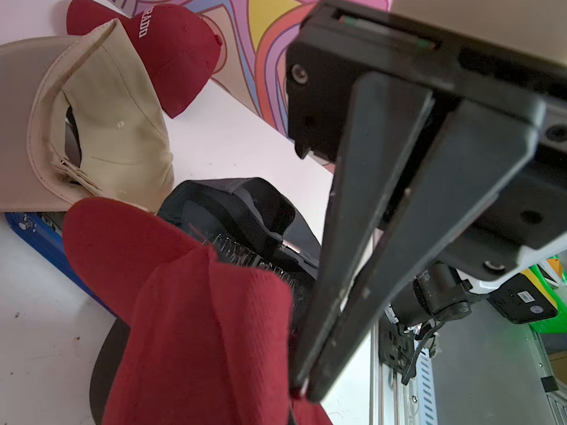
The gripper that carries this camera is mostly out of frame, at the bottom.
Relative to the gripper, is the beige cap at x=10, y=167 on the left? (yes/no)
yes
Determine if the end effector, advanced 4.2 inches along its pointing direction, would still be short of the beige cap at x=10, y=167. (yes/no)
yes
